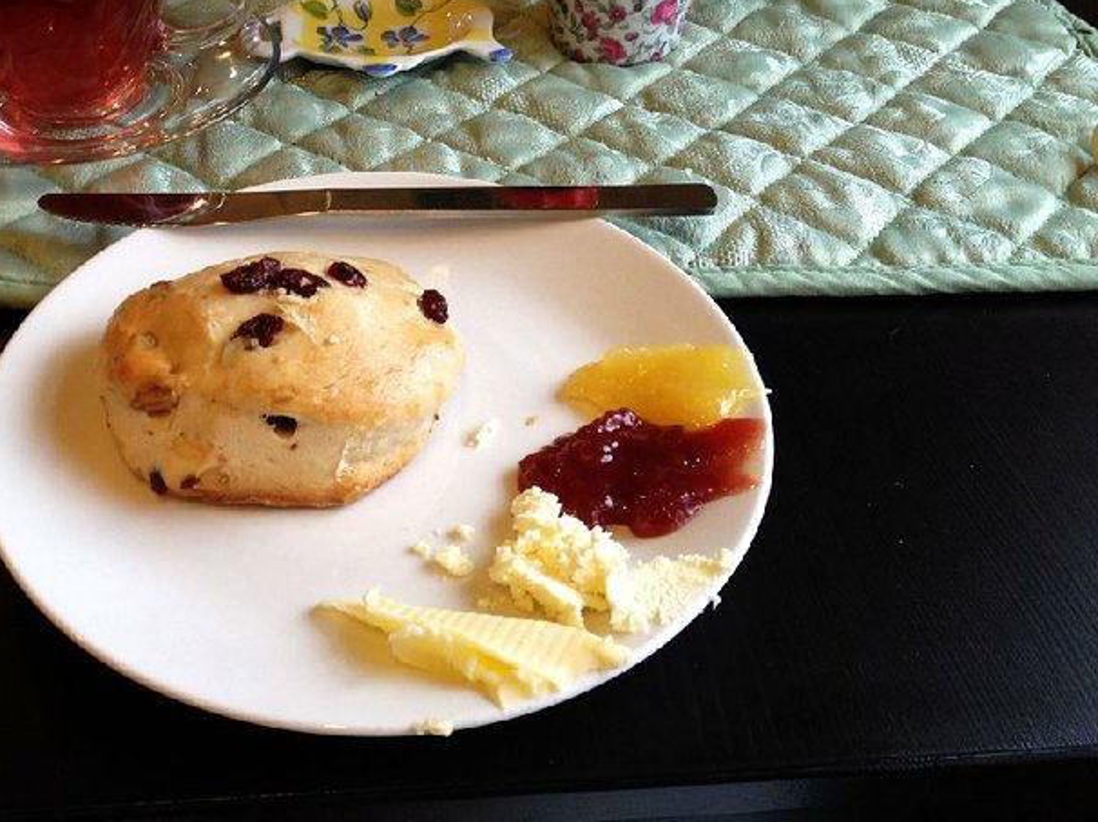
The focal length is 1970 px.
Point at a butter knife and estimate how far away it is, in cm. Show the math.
Position in the image: (370, 205)
Edges: (44, 205), (712, 200)
Apparent size = sqrt((712 - 44)^2 + (205 - 200)^2) = 668 px
Actual size ≈ 19.5 cm
Distance = focal length * actual size / apparent size = 1970 * 19.5 / 668 = 57.5 cm
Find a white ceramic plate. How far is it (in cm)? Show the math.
Position in the image: (279, 560)
Edges: (19, 576), (731, 332)
Apparent size = sqrt((731 - 19)^2 + (576 - 332)^2) = 753 px
Actual size ≈ 18.6 cm
Distance = focal length * actual size / apparent size = 1970 * 18.6 / 753 = 48.7 cm
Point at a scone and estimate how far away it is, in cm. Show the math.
Position in the image: (278, 379)
Edges: (104, 401), (462, 357)
Apparent size = sqrt((462 - 104)^2 + (401 - 357)^2) = 361 px
Actual size ≈ 9.1 cm
Distance = focal length * actual size / apparent size = 1970 * 9.1 / 361 = 49.7 cm
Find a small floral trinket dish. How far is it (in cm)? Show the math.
Position in the image: (386, 26)
Edges: (272, 20), (493, 28)
Apparent size = sqrt((493 - 272)^2 + (28 - 20)^2) = 221 px
Actual size ≈ 7.6 cm
Distance = focal length * actual size / apparent size = 1970 * 7.6 / 221 = 67.7 cm
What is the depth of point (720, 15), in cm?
68.3
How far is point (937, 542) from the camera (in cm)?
49.1
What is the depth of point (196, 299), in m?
0.505
